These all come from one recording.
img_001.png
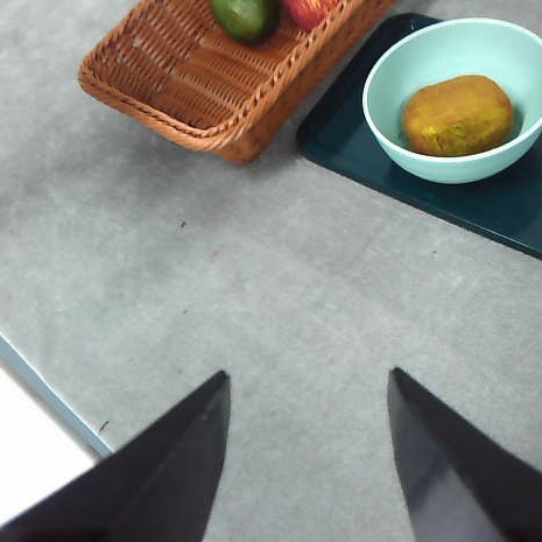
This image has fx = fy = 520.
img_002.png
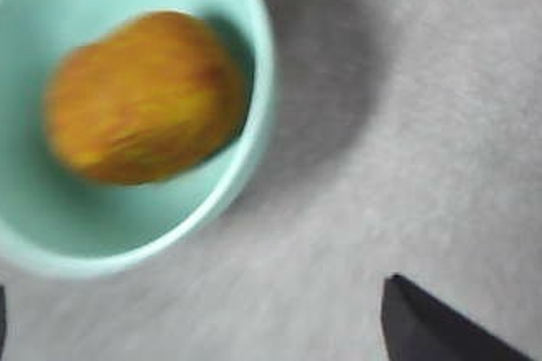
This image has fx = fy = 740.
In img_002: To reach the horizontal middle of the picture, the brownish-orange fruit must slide right.
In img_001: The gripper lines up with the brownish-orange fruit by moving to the right.
